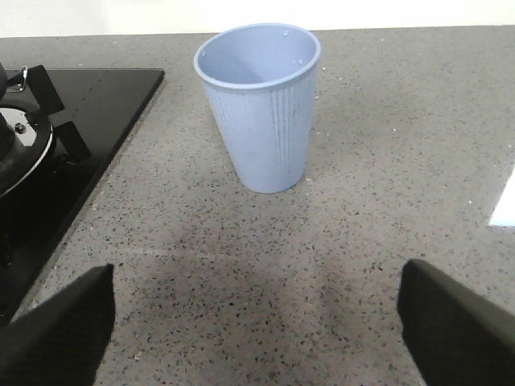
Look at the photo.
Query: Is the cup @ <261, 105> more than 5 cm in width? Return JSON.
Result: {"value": true}
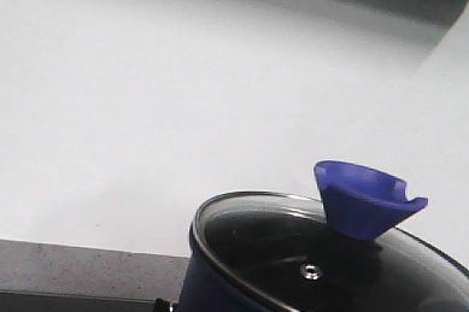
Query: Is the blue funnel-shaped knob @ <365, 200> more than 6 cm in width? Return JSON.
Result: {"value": false}
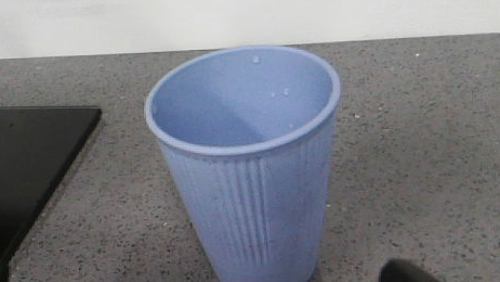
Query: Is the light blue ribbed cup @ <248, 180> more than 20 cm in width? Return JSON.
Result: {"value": false}
